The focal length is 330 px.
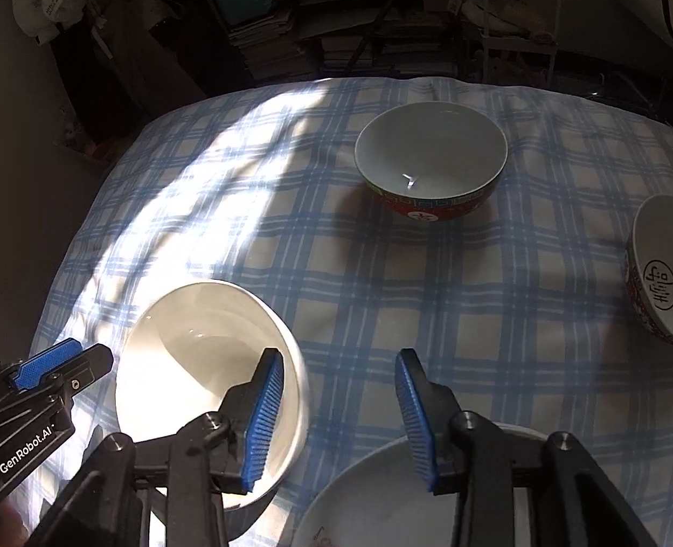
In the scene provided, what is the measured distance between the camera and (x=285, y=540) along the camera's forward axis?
6.73 inches

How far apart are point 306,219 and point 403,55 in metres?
0.870

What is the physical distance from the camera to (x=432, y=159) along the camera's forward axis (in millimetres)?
255

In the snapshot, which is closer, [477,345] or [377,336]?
[477,345]

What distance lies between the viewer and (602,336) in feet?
0.570

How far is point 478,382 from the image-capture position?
186mm

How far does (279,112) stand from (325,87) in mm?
69

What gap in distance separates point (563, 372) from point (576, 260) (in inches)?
3.31

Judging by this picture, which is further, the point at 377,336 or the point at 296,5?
the point at 296,5

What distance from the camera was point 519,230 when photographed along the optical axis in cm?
21.7

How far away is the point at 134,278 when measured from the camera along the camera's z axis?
0.291 m

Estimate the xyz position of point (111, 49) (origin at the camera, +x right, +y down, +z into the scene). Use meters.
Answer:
(-0.653, -0.645, 0.629)

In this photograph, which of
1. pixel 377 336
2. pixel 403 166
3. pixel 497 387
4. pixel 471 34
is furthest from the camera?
pixel 471 34

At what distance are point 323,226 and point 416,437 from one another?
0.196 meters

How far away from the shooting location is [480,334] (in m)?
0.197

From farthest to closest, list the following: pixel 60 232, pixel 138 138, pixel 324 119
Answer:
pixel 60 232
pixel 138 138
pixel 324 119

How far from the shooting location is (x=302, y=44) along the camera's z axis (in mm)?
820

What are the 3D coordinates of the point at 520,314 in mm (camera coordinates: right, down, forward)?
(121, 27, 195)

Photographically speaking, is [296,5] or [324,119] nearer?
[324,119]

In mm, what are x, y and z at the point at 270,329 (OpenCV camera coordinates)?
(-36, 30, 178)

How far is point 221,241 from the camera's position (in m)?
0.283

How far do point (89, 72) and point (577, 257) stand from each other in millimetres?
1160

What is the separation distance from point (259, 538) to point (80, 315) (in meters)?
0.310
